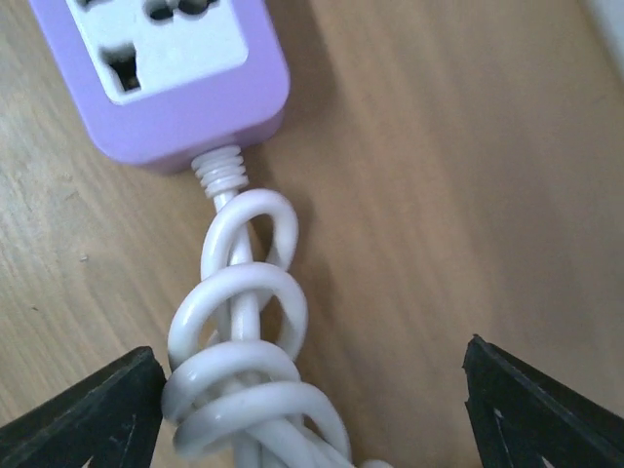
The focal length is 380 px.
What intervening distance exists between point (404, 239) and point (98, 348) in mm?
107

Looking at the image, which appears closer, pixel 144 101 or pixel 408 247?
pixel 144 101

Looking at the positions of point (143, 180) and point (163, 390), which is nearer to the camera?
point (163, 390)

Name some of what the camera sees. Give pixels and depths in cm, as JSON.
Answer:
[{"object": "purple socket strip", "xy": [167, 68], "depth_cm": 8.6}]

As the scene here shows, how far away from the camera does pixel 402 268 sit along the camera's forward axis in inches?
5.29

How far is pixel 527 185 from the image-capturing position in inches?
5.45

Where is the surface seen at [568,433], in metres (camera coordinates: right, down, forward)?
(0.039, 0.030, 0.058)

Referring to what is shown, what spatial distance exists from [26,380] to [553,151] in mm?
195

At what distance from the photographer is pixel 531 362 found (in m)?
0.146

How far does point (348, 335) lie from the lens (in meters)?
0.134

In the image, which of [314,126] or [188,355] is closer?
[188,355]

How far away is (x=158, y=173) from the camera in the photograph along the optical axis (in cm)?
10.8

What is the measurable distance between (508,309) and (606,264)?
4.5 cm

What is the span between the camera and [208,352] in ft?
0.295

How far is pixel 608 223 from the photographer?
0.145 metres

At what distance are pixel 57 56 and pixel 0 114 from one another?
0.144 ft

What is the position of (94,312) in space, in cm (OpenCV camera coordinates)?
(-7.0, 2.4, 12.0)

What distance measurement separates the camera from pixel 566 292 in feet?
0.478
